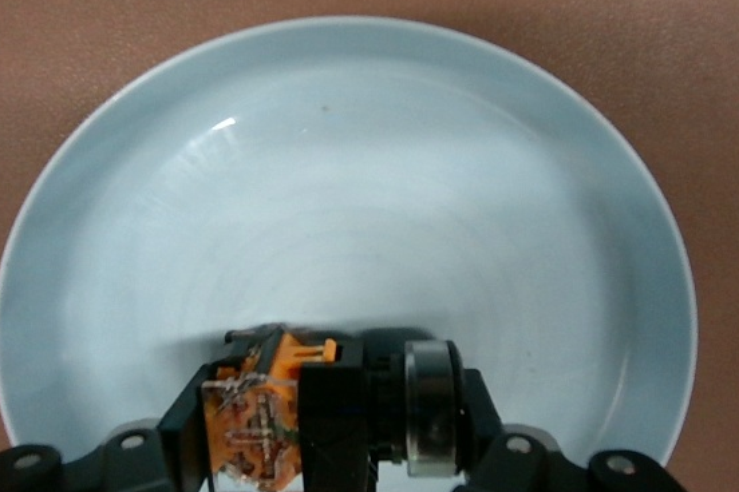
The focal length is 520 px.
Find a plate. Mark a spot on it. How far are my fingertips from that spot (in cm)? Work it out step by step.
Where the fingertips would meet: pixel (339, 406), depth ~ 16.4 cm
Plate: pixel (351, 174), depth ~ 14.1 cm
Ahead = object depth - fingertip depth = 14.1 - 16.4 = -2.3 cm
Right of the fingertips ~ 0.5 cm
Down from the fingertips ~ -7.2 cm
Distance = sqrt(ahead**2 + right**2 + down**2) = sqrt((-2.3)**2 + 0.5**2 + (-7.2)**2) = 7.6 cm
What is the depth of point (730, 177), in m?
0.151
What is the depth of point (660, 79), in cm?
14.3
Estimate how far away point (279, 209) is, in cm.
14.3
